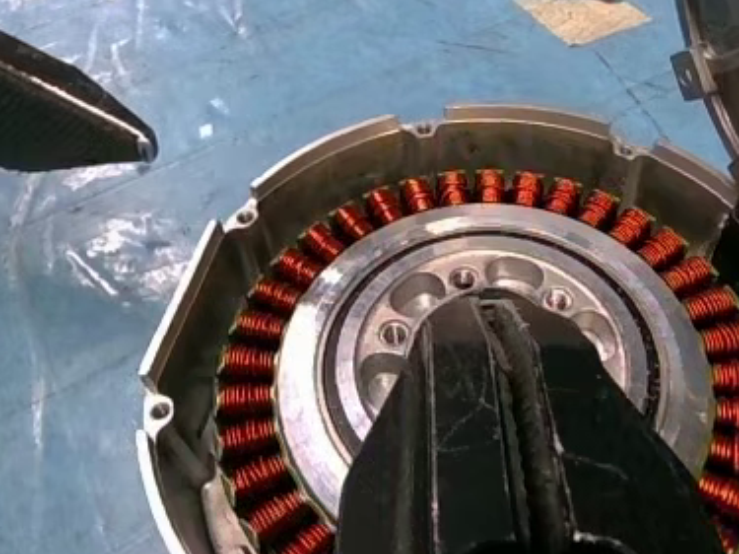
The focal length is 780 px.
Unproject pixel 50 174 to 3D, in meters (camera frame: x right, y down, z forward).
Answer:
(-0.073, -0.023, 0.178)

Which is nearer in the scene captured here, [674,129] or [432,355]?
[432,355]

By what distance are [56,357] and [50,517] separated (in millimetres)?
31

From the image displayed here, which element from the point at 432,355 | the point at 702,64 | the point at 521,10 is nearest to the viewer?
the point at 432,355

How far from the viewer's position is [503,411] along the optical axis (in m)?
0.072

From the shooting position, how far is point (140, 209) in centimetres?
17.0

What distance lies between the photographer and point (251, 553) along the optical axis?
0.104 m

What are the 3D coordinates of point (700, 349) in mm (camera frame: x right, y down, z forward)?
(48, 11, 110)

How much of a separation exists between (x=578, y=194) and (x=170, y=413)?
0.076m

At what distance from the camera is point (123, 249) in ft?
0.537

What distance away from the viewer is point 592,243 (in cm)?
12.1

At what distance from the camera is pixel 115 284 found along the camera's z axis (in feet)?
0.522

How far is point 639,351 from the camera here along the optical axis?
11.1 centimetres

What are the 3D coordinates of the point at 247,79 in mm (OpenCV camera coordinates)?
(-30, -49, 193)

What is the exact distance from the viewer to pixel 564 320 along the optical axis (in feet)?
0.300

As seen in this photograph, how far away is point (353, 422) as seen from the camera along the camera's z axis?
112 millimetres

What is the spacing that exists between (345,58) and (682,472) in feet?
0.496

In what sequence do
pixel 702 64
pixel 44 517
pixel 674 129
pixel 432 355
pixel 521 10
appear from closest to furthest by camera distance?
pixel 432 355 < pixel 702 64 < pixel 44 517 < pixel 674 129 < pixel 521 10

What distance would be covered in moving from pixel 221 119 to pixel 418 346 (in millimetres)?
113

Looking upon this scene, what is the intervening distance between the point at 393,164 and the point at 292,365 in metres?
0.042

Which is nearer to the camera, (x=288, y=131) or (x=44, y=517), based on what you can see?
(x=44, y=517)
